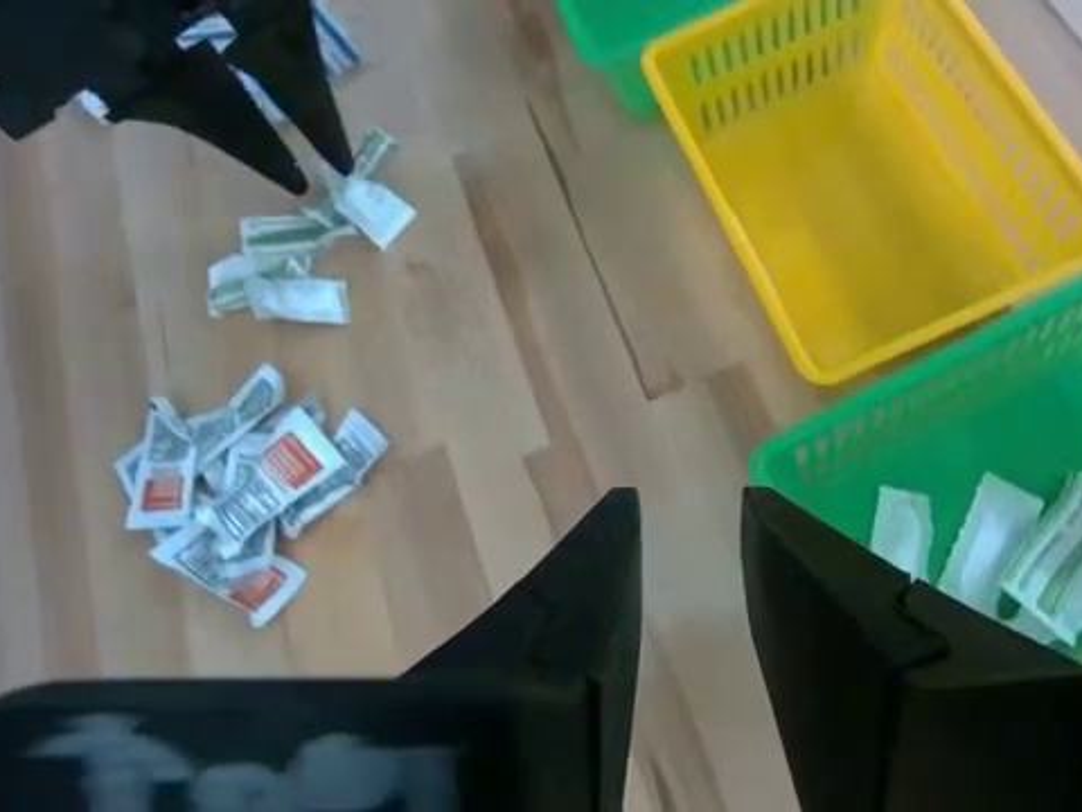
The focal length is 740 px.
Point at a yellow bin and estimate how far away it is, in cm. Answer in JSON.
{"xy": [914, 204], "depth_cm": 30.3}
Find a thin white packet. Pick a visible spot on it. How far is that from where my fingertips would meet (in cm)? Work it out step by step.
Where the fingertips would meet: pixel (708, 527), depth ~ 10.9 cm
Thin white packet: pixel (902, 531), depth ~ 26.7 cm
Ahead = object depth - fingertip depth = 26.7 - 10.9 = 15.8 cm
Right of the fingertips ~ 8.6 cm
Down from the fingertips ~ 2.9 cm
Total distance = sqrt(ahead**2 + right**2 + down**2) = sqrt(15.8**2 + 8.6**2 + 2.9**2) = 18.2 cm
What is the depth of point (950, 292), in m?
0.290
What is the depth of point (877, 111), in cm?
31.7
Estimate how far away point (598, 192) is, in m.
0.336
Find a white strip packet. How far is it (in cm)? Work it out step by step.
Pixel: (303, 459)
Opposite edges: (211, 526), (324, 433)
Apparent size = sqrt((324 - 211)**2 + (526 - 433)**2) = 146 px
True size ~ 6.0 cm
Depth = focal length * true size / apparent size = 740 * 6.0 / 146 = 30.4 cm
